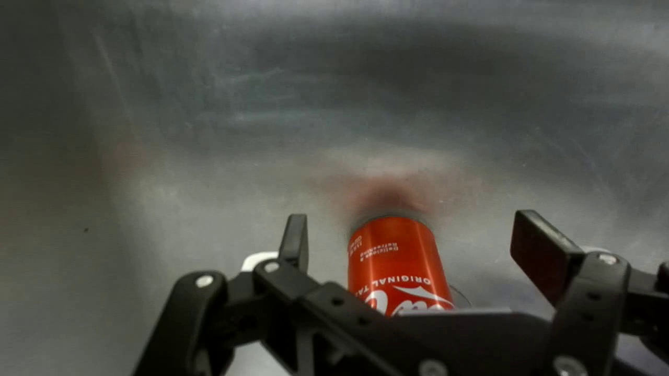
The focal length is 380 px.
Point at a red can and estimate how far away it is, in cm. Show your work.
Pixel: (395, 256)
Edge pixels: (347, 270), (440, 260)
Span in the image = sqrt((440 - 347)^2 + (270 - 260)^2) = 94 px
Physical span: about 5.3 cm
Distance = focal length * physical span / span in the image = 380 * 5.3 / 94 = 21.4 cm
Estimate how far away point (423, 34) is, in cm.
17.7
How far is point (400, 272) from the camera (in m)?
0.19
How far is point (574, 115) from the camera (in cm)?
19.8
